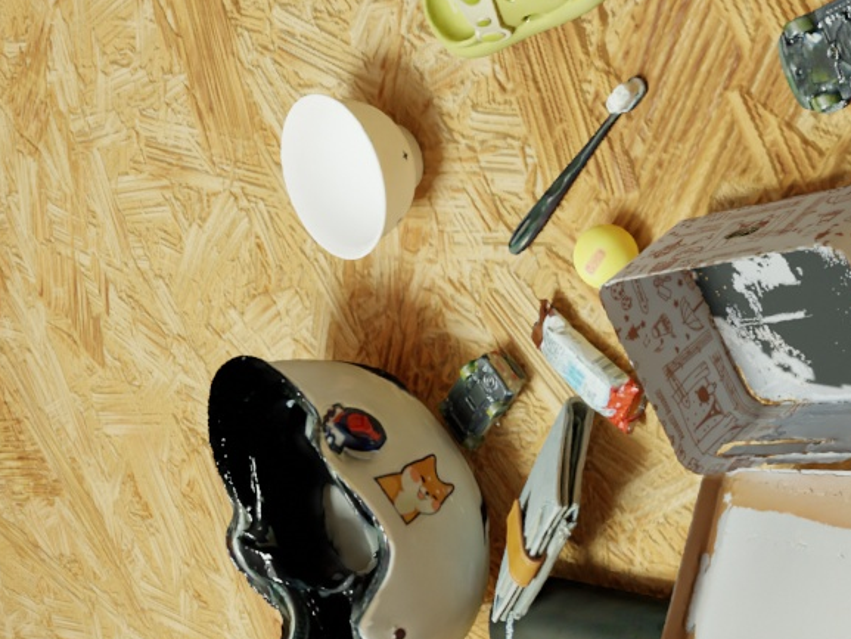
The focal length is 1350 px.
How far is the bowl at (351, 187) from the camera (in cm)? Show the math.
Endpoints: (351, 100), (351, 260)
True size ≈ 11.4 cm
Size in pixels = 260 - 100 = 160 px
Distance = focal length * true size / size in pixels = 1350 * 11.4 / 160 = 96.2 cm
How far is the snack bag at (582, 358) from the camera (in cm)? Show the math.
Endpoints: (536, 322), (642, 420)
True size ≈ 9.5 cm
Size in pixels = sqrt((642 - 536)^2 + (420 - 322)^2) = 144 px
Distance = focal length * true size / size in pixels = 1350 * 9.5 / 144 = 89.1 cm
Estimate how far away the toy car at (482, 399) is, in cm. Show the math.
Endpoints: (509, 358), (449, 431)
True size ≈ 6.7 cm
Size in pixels = sqrt((509 - 449)^2 + (431 - 358)^2) = 94 px
Distance = focal length * true size / size in pixels = 1350 * 6.7 / 94 = 96.2 cm
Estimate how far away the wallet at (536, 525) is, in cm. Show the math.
Endpoints: (594, 414), (491, 622)
True size ≈ 15.6 cm
Size in pixels = sqrt((594 - 491)^2 + (622 - 414)^2) = 232 px
Distance = focal length * true size / size in pixels = 1350 * 15.6 / 232 = 90.8 cm
